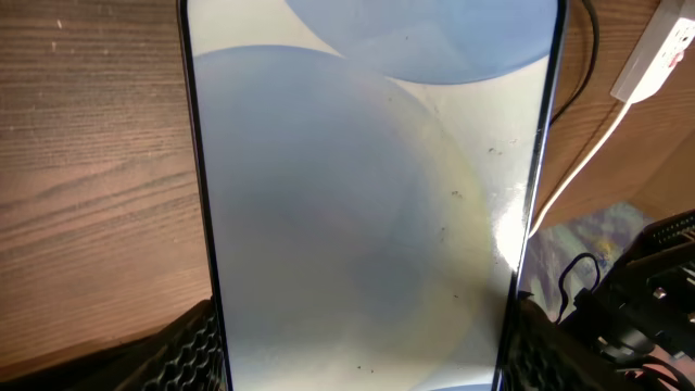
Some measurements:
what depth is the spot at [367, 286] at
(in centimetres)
The z-distance from the camera to the spot at [367, 286] is 8.9cm.
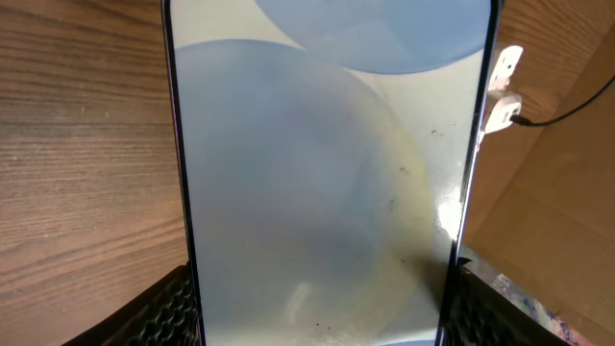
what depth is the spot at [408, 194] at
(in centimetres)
The z-distance from the camera to the spot at [408, 194] is 8.0cm.
